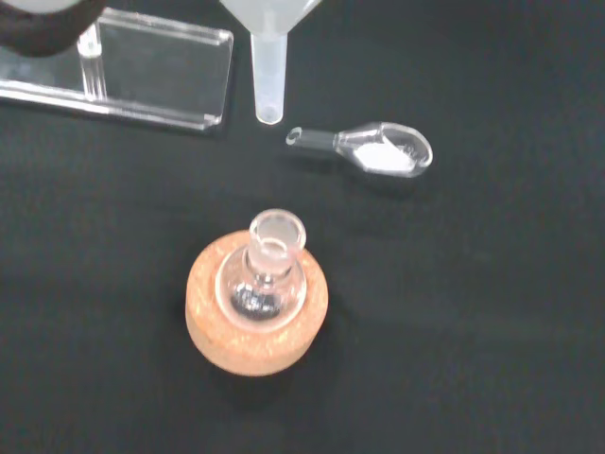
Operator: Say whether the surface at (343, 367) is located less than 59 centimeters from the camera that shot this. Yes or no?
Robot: Yes.
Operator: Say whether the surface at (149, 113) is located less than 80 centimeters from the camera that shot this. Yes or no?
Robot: Yes.
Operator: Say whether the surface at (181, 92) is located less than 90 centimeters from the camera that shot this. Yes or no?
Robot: Yes.
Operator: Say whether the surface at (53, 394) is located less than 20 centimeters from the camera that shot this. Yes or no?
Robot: No.
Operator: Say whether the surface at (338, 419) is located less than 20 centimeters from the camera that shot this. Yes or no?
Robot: No.
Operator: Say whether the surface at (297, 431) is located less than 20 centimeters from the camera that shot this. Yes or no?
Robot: No.
